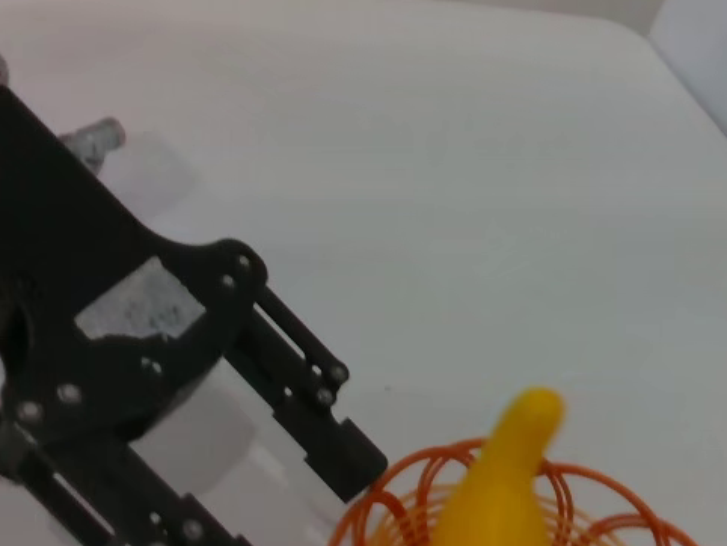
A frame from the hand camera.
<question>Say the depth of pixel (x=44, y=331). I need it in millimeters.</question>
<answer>195 millimeters</answer>
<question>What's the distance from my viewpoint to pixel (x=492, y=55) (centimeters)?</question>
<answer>54.0 centimeters</answer>
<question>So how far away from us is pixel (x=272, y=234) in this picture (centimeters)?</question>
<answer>38.0 centimeters</answer>
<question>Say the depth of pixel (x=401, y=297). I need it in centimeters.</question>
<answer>37.1 centimeters</answer>
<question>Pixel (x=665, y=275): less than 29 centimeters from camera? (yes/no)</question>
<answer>no</answer>
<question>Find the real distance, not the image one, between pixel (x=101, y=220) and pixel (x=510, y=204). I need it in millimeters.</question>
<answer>257 millimeters</answer>
